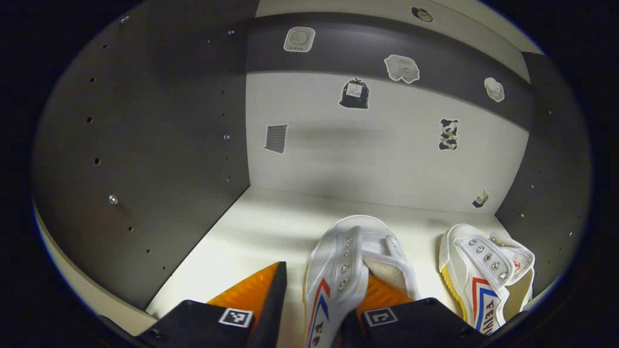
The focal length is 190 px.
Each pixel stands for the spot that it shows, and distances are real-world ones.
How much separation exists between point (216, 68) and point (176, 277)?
26.1 centimetres

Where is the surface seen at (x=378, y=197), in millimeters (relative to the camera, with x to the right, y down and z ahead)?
(114, 43, 292)

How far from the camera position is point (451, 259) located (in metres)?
0.137

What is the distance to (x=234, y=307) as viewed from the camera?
0.223ft

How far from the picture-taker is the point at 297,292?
0.141m

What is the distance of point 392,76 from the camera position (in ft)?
0.628

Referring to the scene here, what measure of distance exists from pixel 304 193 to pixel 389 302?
248 mm

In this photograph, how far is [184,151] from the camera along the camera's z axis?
0.496ft

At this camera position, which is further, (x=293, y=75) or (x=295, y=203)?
(x=295, y=203)

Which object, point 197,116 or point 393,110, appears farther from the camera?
point 393,110

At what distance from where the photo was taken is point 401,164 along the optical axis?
25.6 cm

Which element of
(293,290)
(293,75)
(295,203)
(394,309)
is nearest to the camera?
(394,309)

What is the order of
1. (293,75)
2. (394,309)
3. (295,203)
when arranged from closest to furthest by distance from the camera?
(394,309), (293,75), (295,203)

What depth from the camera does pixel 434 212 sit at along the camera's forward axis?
0.909 ft

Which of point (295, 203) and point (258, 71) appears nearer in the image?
point (258, 71)

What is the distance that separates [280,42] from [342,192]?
0.274 meters

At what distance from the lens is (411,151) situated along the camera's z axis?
24.2 centimetres

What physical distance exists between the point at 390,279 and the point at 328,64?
26.0cm

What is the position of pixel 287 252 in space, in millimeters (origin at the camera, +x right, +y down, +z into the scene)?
(-24, 99, 190)

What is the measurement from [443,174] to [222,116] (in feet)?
1.099

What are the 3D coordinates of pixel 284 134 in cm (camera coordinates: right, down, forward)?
(-3.7, -6.5, 26.7)

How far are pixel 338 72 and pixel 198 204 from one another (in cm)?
24.8

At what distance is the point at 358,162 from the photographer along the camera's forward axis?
26.9 centimetres
